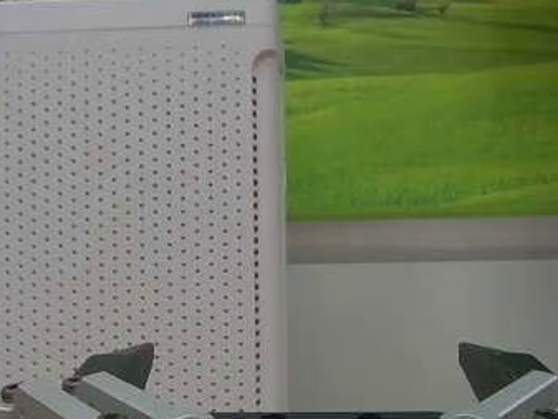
What is the depth value of the surface at (x=553, y=207)?
Answer:
Estimated at 127 centimeters.
Which is nearer to the camera, would you say: the surface at (x=224, y=269) or the surface at (x=411, y=214)?
Answer:
The surface at (x=224, y=269) is closer to the camera.
distance from camera to the surface at (x=28, y=209)?
Answer:
Roughly 80 centimeters.
